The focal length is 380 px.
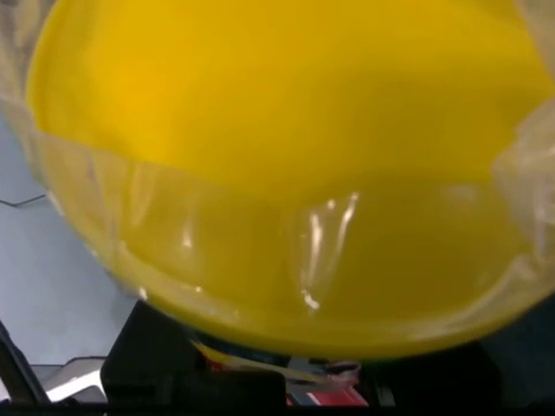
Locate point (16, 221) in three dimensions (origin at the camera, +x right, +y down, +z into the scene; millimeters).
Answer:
(-998, 51, 1382)

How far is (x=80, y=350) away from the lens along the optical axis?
1176 mm

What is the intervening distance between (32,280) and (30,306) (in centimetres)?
9.5

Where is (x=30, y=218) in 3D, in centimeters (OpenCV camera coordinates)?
(-94.6, 4.2, 138.7)

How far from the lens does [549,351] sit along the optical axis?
0.902 ft

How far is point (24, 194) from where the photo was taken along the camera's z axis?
1.40 metres

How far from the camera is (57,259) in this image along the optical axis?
1320 mm

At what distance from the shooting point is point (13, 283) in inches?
50.38

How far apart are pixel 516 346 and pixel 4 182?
5.607 ft

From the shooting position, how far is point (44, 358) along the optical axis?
1161 millimetres

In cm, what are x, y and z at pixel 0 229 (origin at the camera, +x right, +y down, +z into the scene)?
(-105.3, 8.2, 136.7)

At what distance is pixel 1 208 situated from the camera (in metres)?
1.41

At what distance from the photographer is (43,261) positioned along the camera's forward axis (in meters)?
1.31

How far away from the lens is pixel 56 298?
1.26 meters
